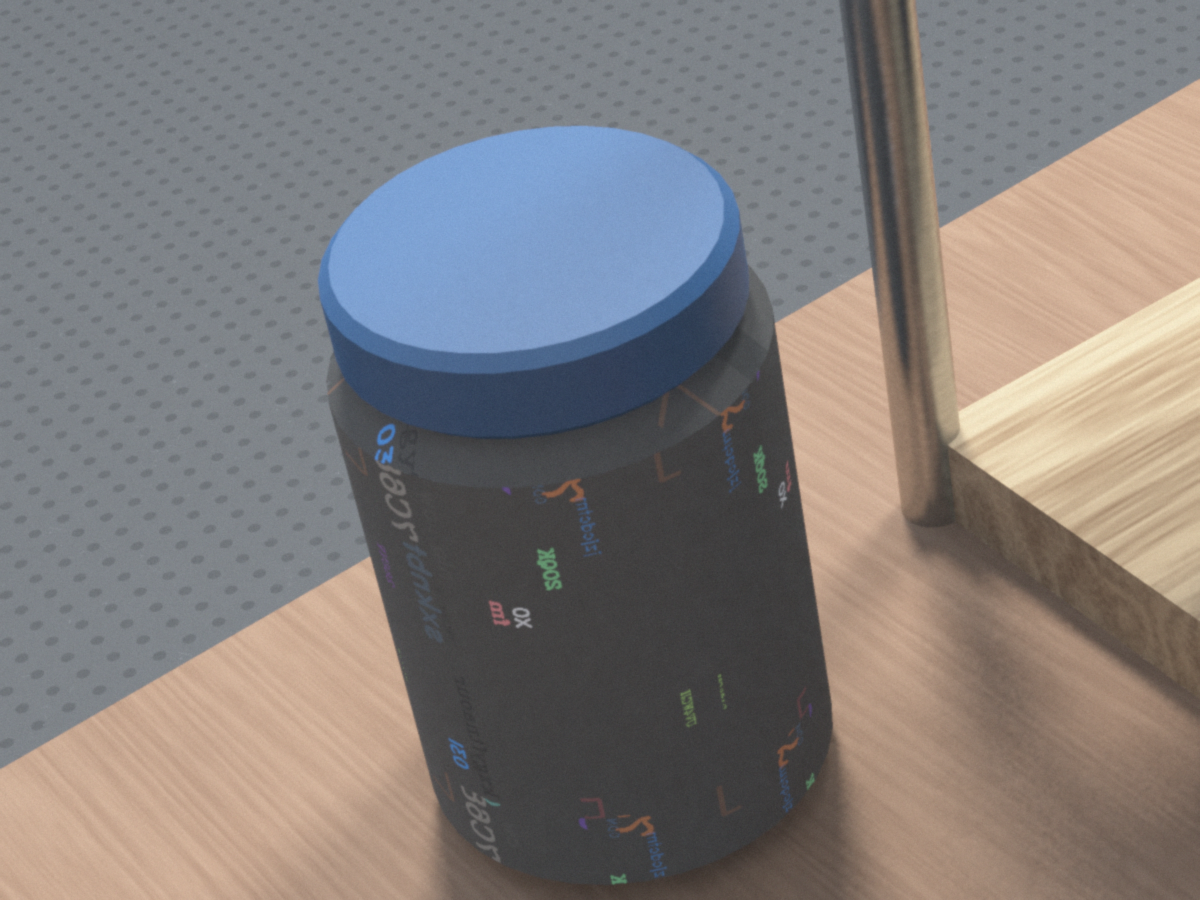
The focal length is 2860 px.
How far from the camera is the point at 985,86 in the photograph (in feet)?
5.971

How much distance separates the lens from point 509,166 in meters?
0.429

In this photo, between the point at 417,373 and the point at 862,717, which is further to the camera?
the point at 862,717

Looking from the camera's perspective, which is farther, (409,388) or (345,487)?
(345,487)

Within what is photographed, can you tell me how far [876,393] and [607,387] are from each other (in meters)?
0.161

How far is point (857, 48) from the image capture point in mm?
456

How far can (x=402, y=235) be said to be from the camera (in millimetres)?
419

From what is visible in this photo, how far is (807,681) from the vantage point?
0.450m

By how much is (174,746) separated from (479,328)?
0.447 ft

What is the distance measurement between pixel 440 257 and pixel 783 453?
60mm

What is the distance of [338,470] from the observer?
5.272 feet

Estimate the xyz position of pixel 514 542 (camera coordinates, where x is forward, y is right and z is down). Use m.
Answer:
(0.407, -0.012, 0.013)

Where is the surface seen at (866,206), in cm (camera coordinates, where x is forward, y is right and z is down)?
(47.7, 4.4, -4.1)

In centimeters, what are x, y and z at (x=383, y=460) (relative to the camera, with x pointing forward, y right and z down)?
(40.9, -3.1, 0.2)

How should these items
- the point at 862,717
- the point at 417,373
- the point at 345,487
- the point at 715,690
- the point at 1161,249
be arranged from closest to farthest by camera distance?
the point at 417,373
the point at 715,690
the point at 862,717
the point at 1161,249
the point at 345,487

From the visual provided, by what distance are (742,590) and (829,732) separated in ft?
0.165

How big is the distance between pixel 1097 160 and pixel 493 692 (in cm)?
23.0

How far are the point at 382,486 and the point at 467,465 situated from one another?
0.057ft

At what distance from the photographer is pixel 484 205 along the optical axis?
0.422 metres

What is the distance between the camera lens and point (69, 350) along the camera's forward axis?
174.7cm

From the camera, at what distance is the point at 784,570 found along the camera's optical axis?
0.433 m

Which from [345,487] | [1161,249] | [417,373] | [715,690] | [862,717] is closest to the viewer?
[417,373]
